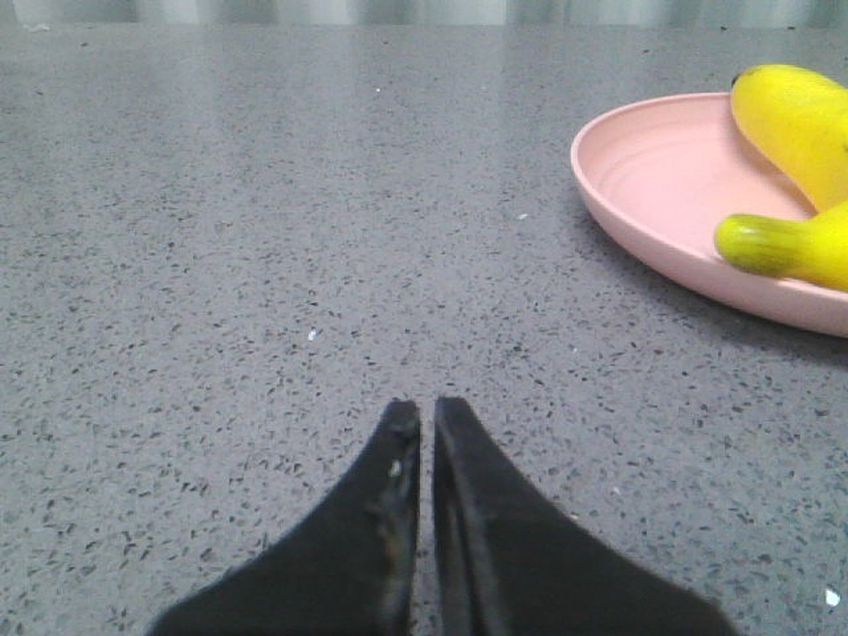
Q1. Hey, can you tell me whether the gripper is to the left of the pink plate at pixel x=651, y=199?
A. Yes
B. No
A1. A. Yes

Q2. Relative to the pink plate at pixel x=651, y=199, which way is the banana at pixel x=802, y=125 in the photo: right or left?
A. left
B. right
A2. B. right

